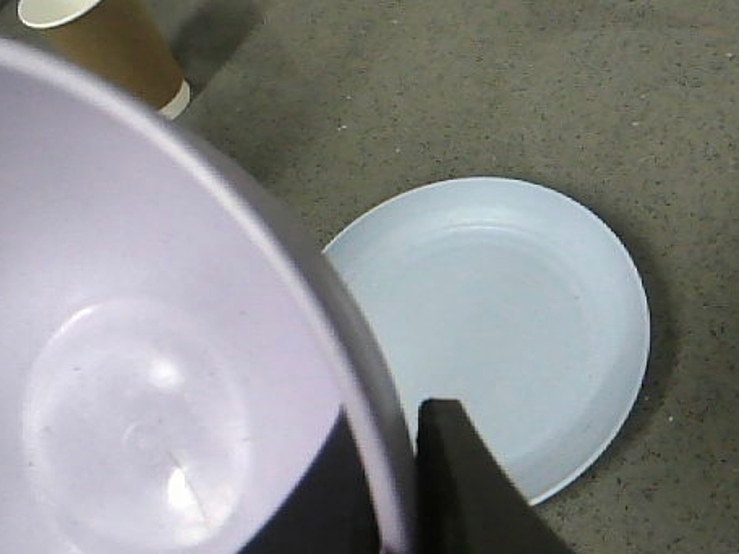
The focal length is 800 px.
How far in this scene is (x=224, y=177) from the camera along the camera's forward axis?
0.101m

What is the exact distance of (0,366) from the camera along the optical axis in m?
0.167

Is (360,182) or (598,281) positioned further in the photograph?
(360,182)

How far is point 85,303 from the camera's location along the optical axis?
0.161 metres

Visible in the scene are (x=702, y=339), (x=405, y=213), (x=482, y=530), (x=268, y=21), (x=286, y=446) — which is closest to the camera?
(x=482, y=530)

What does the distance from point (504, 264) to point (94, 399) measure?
1.201ft

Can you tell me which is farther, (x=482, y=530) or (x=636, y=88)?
(x=636, y=88)

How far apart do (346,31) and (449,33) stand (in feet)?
0.326

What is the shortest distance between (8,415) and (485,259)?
0.372 meters

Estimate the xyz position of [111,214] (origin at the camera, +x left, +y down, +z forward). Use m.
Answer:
(0.046, -0.011, 0.145)

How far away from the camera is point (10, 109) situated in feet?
0.420

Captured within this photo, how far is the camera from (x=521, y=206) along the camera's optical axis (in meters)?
0.506

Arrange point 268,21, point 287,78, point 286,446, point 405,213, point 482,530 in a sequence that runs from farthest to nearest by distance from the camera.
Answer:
point 268,21 → point 287,78 → point 405,213 → point 286,446 → point 482,530

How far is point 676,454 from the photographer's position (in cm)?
41.4

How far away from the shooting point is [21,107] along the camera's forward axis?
12.7 centimetres

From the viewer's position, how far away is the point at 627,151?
52.7 centimetres

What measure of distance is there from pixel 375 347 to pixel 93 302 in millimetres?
81

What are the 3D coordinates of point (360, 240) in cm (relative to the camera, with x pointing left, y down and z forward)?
(0.5, -2.4, 53.2)

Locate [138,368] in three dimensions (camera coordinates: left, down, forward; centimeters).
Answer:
(4.6, 1.8, 16.2)

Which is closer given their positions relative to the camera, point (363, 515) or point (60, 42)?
point (363, 515)

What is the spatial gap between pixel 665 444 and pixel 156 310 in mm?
338

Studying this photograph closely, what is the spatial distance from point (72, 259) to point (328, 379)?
0.057 meters

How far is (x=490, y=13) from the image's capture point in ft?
2.126
